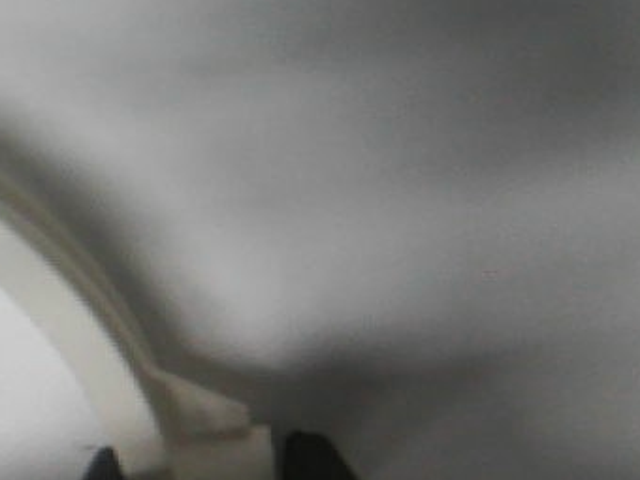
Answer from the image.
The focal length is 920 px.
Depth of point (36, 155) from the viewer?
approximately 12.0 centimetres
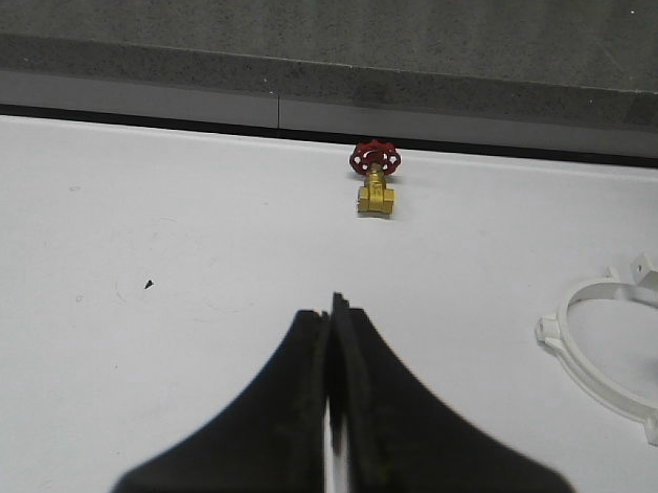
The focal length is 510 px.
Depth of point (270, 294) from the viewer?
approximately 42.3 centimetres
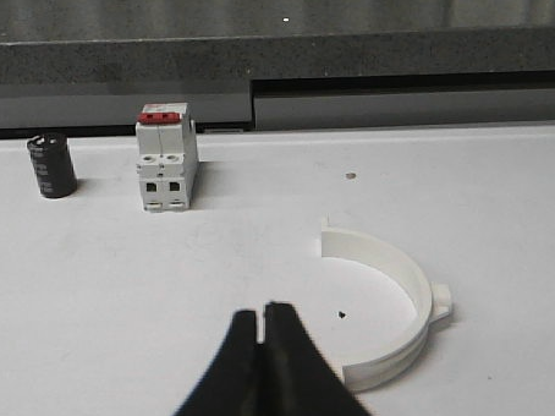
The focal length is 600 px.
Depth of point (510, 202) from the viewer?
approximately 46.7 centimetres
